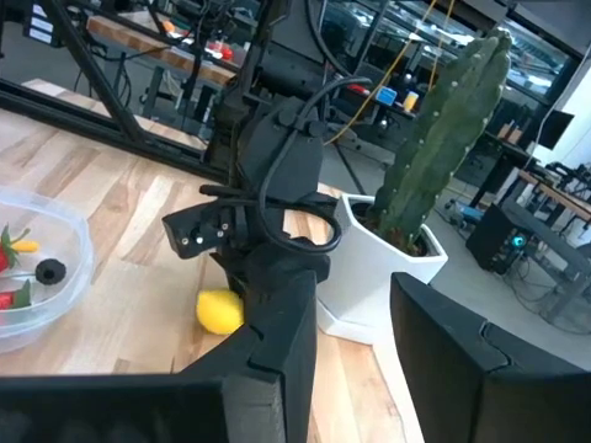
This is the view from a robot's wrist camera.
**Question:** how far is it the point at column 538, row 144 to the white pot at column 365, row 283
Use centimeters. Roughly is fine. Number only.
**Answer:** 435

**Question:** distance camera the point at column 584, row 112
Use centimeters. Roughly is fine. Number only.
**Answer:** 435

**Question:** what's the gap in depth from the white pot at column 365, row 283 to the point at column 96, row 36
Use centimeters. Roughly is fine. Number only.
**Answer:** 110

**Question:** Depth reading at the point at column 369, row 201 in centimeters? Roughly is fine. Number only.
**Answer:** 50

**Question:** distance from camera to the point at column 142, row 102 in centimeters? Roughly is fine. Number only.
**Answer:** 237

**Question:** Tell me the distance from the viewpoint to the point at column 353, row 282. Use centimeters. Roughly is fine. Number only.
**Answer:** 45

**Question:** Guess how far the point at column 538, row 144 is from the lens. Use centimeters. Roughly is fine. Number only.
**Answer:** 394

